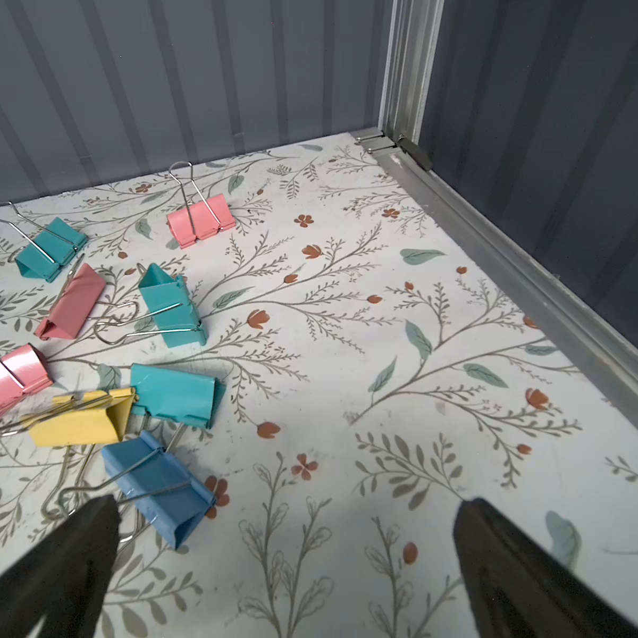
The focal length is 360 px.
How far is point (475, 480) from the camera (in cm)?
17.1
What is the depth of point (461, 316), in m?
0.236
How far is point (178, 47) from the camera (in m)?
0.341
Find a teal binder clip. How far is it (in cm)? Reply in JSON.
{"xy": [48, 253], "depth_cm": 28.1}
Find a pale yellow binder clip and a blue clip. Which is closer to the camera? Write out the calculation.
Pale yellow binder clip: pixel (94, 421), depth ~ 17.8 cm
Blue clip: pixel (176, 508), depth ~ 15.7 cm
Comparison: 15.7 < 17.8
Closer: blue clip
